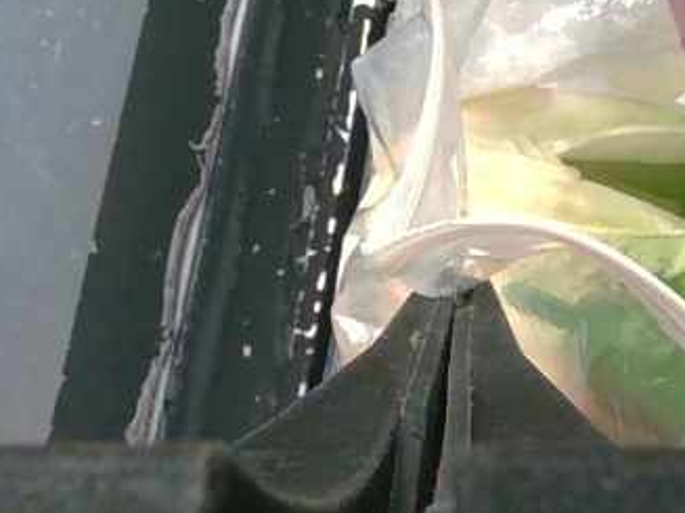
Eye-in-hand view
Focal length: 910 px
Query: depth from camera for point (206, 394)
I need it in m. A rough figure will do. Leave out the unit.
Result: 0.38
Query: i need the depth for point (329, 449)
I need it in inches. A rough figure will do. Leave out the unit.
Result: 3
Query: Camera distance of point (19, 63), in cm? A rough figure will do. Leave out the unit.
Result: 47
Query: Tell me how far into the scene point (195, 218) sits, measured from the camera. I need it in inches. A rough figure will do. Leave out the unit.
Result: 16
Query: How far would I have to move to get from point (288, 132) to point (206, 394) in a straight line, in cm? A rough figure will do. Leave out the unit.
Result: 11
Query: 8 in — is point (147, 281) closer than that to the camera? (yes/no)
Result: No
